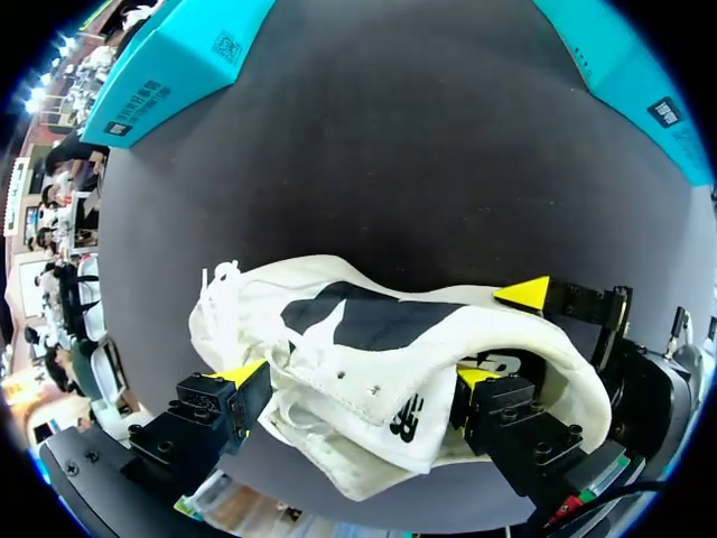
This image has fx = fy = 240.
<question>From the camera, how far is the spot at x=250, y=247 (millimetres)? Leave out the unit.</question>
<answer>199</answer>
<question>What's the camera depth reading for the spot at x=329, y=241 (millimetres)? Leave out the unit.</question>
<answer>180</answer>
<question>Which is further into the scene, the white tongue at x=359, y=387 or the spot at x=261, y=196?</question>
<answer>spot at x=261, y=196</answer>
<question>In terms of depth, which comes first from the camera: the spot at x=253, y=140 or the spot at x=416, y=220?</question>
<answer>spot at x=416, y=220</answer>
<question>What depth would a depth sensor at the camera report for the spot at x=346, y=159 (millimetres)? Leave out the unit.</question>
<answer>169</answer>
